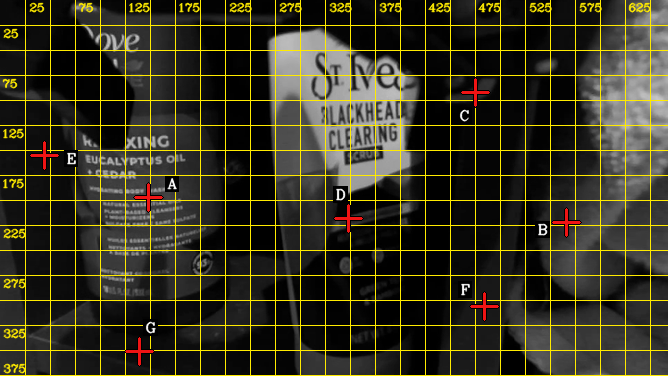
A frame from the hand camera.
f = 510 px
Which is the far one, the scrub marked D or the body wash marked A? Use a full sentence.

When the scrub marked D and the body wash marked A are compared by camera distance, the farther is the body wash.

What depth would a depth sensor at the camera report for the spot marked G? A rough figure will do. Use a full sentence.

Measured from the camera, the spot marked G is 216 millimetres away.

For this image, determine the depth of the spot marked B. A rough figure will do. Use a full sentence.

The camera sees the spot marked B at a depth of 139 millimetres.

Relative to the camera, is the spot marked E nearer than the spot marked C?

No.

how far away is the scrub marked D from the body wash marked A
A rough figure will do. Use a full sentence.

distance from the body wash marked A to the scrub marked D is roughly 90 millimetres

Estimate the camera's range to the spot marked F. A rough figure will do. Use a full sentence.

From the lens, the spot marked F is about 154 millimetres away.

